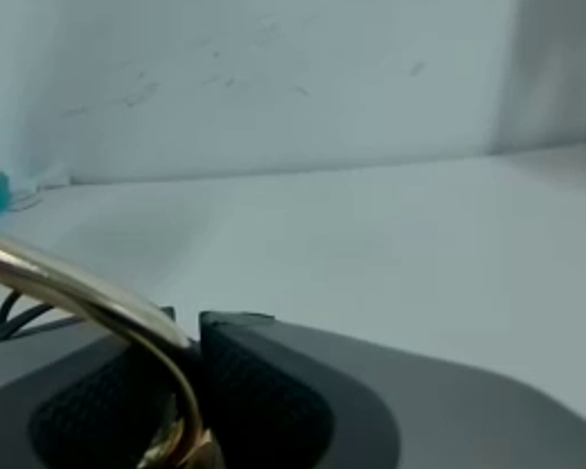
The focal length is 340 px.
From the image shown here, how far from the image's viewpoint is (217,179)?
1.403 ft

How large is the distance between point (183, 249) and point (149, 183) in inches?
8.62

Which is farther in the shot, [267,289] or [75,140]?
[75,140]

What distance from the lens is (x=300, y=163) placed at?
424 millimetres

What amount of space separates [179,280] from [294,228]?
0.10 meters

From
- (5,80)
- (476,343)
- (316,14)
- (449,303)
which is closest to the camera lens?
(476,343)

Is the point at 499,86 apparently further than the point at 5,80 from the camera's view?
No

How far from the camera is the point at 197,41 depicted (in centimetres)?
35.6

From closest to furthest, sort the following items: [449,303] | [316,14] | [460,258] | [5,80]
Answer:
[449,303]
[460,258]
[316,14]
[5,80]

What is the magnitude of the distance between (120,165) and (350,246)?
0.38 meters

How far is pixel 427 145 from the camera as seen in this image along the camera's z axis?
1.286ft

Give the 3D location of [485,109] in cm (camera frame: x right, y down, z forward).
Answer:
(22.2, -12.6, 36.2)

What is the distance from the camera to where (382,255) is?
0.826 ft

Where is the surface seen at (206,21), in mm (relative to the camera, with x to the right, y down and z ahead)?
(-92, -251, 342)

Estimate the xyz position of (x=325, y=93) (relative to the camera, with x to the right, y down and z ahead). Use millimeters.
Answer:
(43, -157, 374)

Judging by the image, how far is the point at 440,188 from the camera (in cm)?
33.1

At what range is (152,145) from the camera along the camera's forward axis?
437 millimetres

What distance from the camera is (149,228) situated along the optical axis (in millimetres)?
319

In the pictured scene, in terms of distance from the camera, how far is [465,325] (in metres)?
0.19

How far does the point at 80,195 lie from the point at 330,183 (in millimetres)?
356

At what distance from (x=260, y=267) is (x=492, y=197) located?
213 mm

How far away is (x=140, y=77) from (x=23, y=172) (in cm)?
33.0

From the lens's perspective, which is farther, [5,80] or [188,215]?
[5,80]
